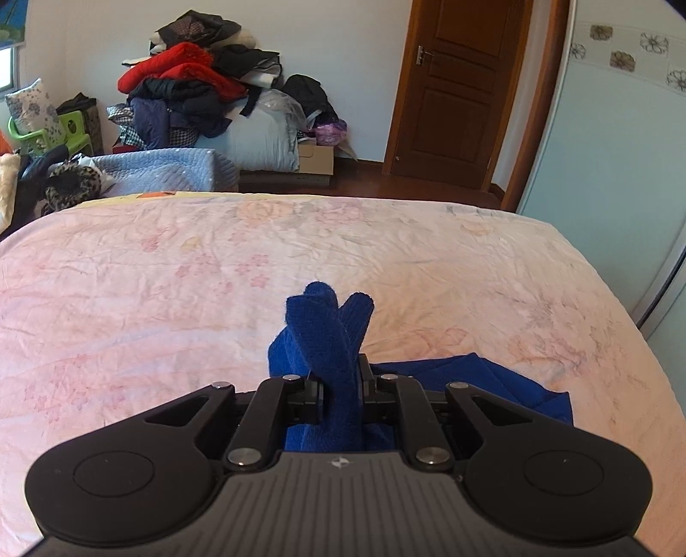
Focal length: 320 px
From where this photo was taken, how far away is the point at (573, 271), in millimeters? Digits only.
494
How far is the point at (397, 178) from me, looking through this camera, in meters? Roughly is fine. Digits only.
2.30
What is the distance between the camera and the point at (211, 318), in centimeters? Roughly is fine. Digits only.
33
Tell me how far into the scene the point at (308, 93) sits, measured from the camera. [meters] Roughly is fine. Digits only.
1.72
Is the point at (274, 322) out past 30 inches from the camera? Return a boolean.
False
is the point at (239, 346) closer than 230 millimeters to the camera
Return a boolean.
False
